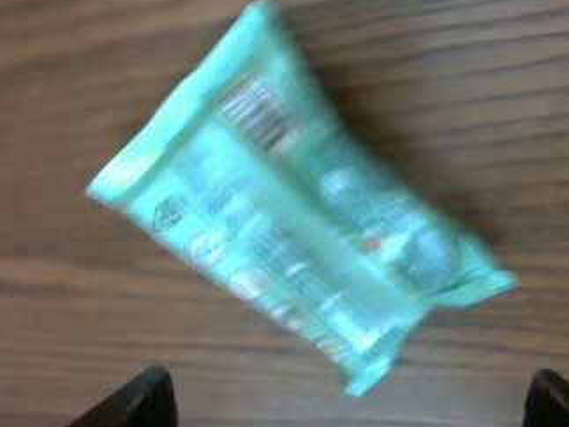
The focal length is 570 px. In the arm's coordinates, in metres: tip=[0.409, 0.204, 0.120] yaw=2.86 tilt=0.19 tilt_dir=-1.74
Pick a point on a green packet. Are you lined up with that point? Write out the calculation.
Green packet: pixel (243, 177)
Going straight down, the gripper lands at: (355, 223)
Offset right in the picture ≈ -0.038 m
Offset up in the picture ≈ 0.015 m
Picture right, in the arm's axes = (cos(yaw), sin(yaw)) = (cos(2.86), sin(2.86)) = (-0.961, 0.278)
Picture up, in the arm's axes = (-sin(yaw), cos(yaw)) = (-0.278, -0.961)
Move = offset right × picture right + offset up × picture up = -0.038 × (-0.961, 0.278) + 0.015 × (-0.278, -0.961) = (0.032, -0.025) m
Target = tip + move = (0.409, 0.204) + (0.032, -0.025) = (0.441, 0.179) m
Distance to move = √(0.032² + (-0.025)²) = 0.041 m
Lined up (within 0.02 m)? 0.041 ≥ 0.02, so no
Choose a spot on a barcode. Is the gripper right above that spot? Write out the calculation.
Barcode: pixel (259, 119)
Going straight down, the gripper lands at: (355, 223)
Offset right in the picture ≈ -0.032 m
Offset up in the picture ≈ 0.035 m
Picture right, in the arm's axes = (cos(yaw), sin(yaw)) = (cos(2.86), sin(2.86)) = (-0.961, 0.278)
Picture up, in the arm's axes = (-sin(yaw), cos(yaw)) = (-0.278, -0.961)
Move = offset right × picture right + offset up × picture up = -0.032 × (-0.961, 0.278) + 0.035 × (-0.278, -0.961) = (0.021, -0.043) m
Target = tip + move = (0.409, 0.204) + (0.021, -0.043) = (0.430, 0.161) m
Distance to move = √(0.021² + (-0.043)²) = 0.048 m
Lined up (within 0.02 m)? 0.048 ≥ 0.02, so no
